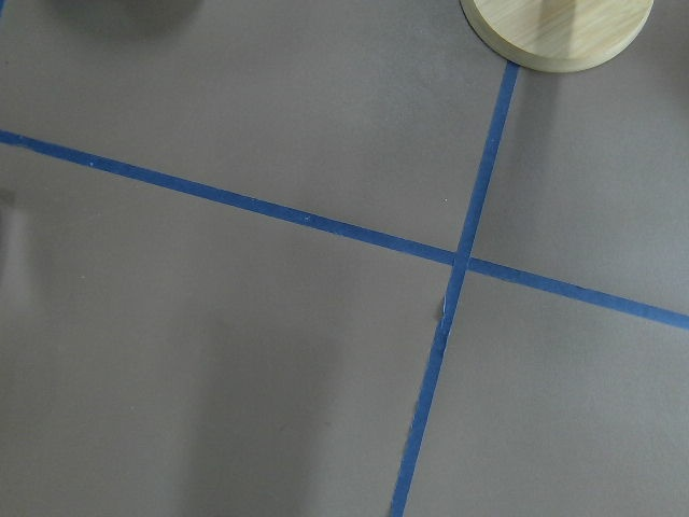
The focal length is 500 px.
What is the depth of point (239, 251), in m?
0.372
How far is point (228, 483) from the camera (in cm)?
35.5
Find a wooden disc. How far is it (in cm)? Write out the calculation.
Pixel: (560, 27)
Opposite edges: (479, 36), (635, 36)
Apparent size = 635 - 479 = 156 px
Actual size ≈ 11.7 cm
Distance = focal length · actual size / apparent size = 500 · 11.7 / 156 = 37.5 cm
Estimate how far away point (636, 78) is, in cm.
38.2
